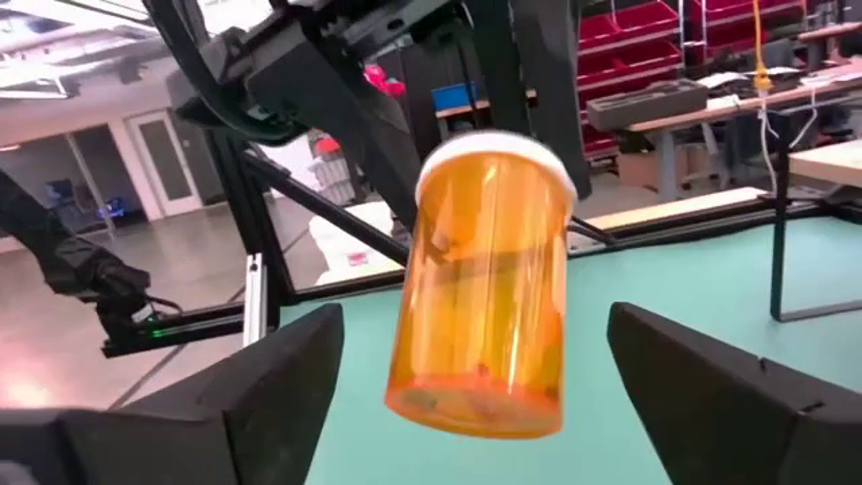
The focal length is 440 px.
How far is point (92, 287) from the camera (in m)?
0.585
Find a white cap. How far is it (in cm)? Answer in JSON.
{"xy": [489, 140], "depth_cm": 11.5}
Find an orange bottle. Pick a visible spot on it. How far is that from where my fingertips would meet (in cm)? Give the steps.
Where the fingertips would meet: pixel (475, 319), depth ~ 10.9 cm
Orange bottle: pixel (477, 356), depth ~ 9.3 cm
Ahead = object depth - fingertip depth = 9.3 - 10.9 = -1.6 cm
Right of the fingertips ~ -0.1 cm
Down from the fingertips ~ 0.5 cm
Straight-line distance = sqrt(ahead**2 + right**2 + down**2) = sqrt((-1.6)**2 + (-0.1)**2 + 0.5**2) = 1.7 cm
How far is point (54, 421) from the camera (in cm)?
3.5
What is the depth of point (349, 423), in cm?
37.1
